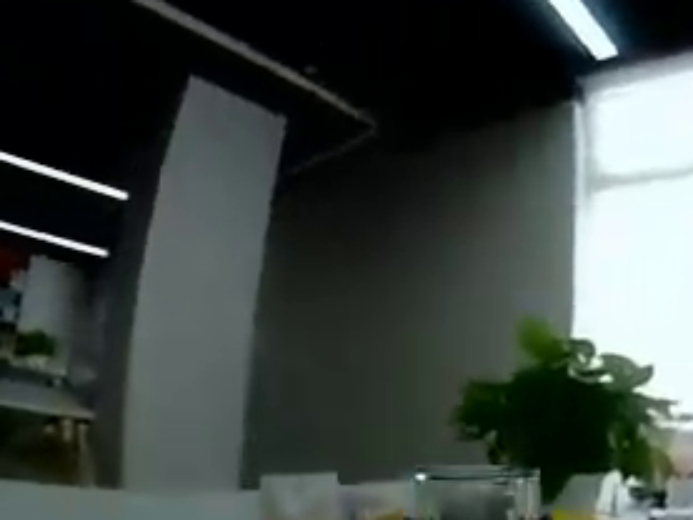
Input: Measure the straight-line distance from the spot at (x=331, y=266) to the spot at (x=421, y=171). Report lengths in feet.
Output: About 2.8 feet, straight-line.
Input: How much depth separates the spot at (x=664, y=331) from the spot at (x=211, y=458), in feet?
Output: Roughly 2.9 feet farther from the camera.
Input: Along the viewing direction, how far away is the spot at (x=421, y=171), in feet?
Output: Somewhere near 9.9 feet.
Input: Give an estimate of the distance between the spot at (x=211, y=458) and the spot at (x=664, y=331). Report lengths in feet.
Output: That's roughly 7.9 feet.
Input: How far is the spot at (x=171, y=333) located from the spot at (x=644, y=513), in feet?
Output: Straight line: 7.9 feet.
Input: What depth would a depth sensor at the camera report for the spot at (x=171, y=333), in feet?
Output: Depth: 8.9 feet.
